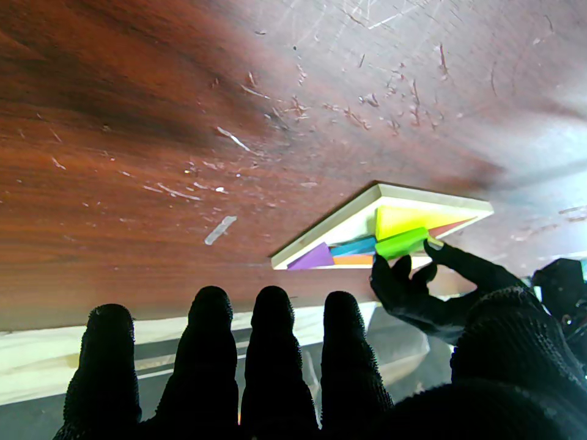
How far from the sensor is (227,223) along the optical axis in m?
0.262

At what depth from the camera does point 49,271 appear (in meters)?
0.276

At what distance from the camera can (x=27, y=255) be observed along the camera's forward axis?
24.0cm

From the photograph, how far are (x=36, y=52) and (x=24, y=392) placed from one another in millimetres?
513

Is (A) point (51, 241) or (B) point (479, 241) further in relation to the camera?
(B) point (479, 241)

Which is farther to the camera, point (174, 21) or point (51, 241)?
point (51, 241)

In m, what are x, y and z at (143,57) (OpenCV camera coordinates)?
(-0.054, -0.059, 0.117)

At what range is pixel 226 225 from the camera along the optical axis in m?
0.267

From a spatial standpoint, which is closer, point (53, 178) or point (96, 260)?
point (53, 178)

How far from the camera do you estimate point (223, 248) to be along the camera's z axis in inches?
12.29

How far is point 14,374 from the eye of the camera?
0.423 metres

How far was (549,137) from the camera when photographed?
0.243 metres

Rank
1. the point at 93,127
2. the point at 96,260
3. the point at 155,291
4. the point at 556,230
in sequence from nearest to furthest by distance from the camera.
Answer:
the point at 93,127 → the point at 96,260 → the point at 155,291 → the point at 556,230

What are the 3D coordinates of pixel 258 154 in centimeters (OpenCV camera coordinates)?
(-2.0, -3.7, 18.8)

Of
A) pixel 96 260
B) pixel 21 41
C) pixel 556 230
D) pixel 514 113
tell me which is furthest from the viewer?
pixel 556 230

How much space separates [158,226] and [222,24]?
0.165 meters

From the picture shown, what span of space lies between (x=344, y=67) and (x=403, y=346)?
0.937 meters

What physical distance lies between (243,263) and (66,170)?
226mm

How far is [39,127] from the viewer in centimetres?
13.4

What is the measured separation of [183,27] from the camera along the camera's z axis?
0.111 meters

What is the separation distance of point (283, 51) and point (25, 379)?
550 mm

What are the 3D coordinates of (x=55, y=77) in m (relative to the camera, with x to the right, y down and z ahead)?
(-0.087, -0.052, 0.116)

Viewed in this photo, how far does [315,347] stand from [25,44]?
2.427 ft
